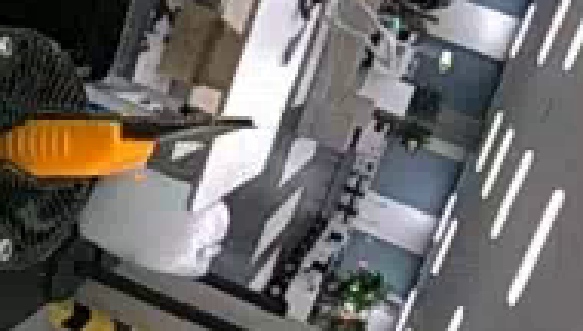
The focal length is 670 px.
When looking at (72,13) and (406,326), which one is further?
(406,326)

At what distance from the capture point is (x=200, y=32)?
2.891m

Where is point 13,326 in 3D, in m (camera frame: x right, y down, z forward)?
(-1.042, 0.605, 2.513)

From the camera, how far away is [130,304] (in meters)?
2.863

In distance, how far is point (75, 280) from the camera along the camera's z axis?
9.105ft

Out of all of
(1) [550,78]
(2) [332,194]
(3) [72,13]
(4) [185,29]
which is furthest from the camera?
(2) [332,194]

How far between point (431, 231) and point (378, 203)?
1.122 metres

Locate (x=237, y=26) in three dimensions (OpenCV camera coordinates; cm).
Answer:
(-25.7, -67.3, 318.5)

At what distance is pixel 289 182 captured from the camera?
782.8 cm

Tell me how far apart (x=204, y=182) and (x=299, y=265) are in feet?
30.544

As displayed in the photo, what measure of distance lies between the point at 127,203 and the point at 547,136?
21.389 feet

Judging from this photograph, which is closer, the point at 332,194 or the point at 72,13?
the point at 72,13

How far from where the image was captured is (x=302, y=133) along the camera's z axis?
6.991 meters

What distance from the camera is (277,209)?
7.620 metres

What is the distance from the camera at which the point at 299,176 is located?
833.8 cm

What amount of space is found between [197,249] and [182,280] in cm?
46.6

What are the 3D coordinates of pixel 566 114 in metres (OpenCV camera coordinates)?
(3.098, -0.576, 7.465)

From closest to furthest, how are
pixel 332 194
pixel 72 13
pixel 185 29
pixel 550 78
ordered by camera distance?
pixel 72 13 < pixel 185 29 < pixel 550 78 < pixel 332 194

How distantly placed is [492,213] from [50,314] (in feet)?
25.080

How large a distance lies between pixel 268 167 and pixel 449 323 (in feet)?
13.520

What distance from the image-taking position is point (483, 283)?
8133 millimetres

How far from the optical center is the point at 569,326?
15.840 ft

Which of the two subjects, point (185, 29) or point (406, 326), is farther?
point (406, 326)
